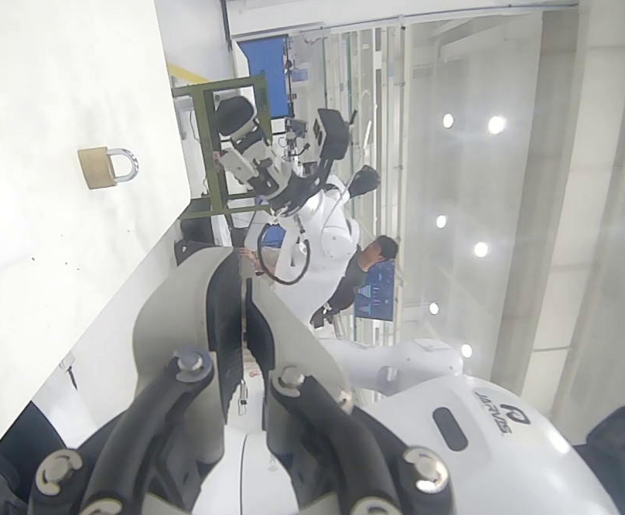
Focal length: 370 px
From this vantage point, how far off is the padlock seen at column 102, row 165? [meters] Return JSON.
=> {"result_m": 0.4}
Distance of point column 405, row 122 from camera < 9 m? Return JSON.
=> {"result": true}
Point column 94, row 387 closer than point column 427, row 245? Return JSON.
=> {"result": true}
